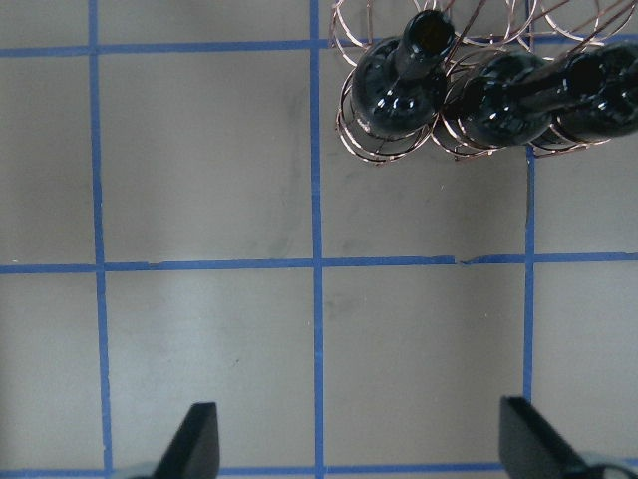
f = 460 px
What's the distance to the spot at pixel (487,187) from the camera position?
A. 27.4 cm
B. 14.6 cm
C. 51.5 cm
C
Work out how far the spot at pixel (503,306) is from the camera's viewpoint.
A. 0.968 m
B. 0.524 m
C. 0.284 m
B
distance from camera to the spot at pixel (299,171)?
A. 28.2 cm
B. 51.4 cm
B
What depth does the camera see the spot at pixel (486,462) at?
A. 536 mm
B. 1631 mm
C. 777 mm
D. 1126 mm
A
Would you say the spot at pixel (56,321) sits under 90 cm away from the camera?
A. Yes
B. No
A
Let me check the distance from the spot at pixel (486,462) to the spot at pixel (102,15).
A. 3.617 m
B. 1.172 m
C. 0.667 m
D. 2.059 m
C
